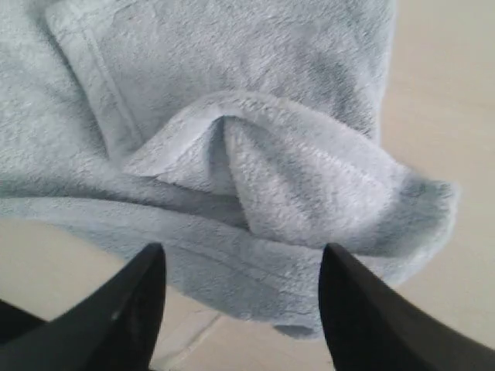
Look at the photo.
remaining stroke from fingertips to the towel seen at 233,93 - 109 millimeters.
